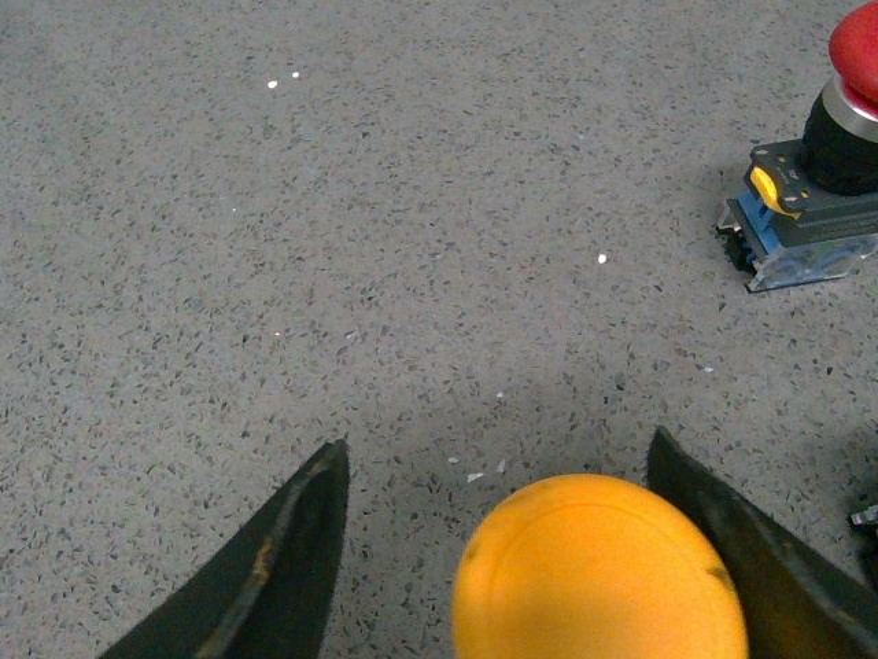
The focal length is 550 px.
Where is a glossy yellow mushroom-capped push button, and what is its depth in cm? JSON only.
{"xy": [583, 569], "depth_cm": 7.0}
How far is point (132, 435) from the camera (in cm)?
16.9
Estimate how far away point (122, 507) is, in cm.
15.8
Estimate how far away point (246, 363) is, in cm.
18.0
